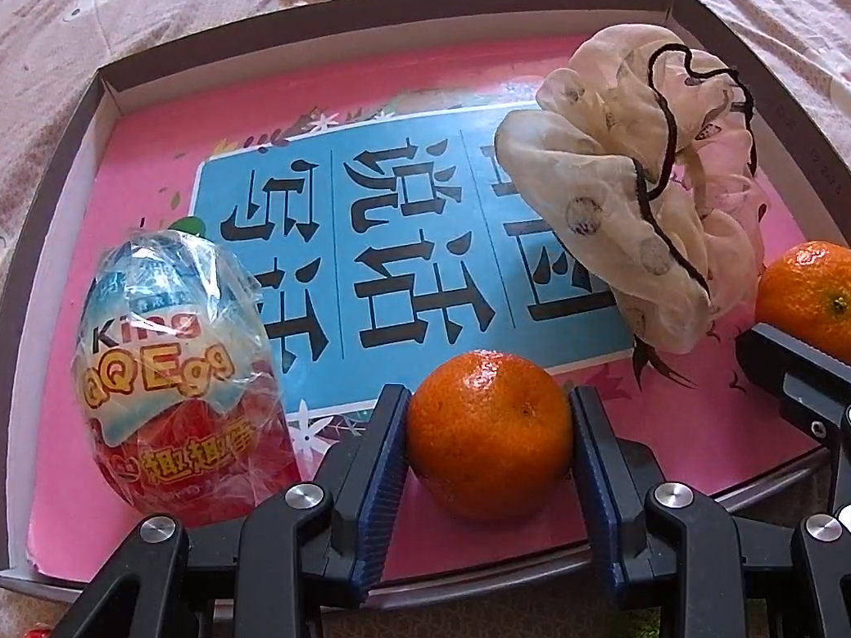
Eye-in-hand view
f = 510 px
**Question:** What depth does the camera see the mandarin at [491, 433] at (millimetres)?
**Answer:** 97 mm.

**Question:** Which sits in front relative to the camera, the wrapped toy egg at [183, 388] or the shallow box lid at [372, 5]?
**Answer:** The wrapped toy egg.

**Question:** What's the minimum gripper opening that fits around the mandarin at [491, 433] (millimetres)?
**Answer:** 35 mm.

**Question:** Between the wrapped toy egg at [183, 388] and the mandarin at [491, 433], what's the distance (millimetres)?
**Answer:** 63 mm.

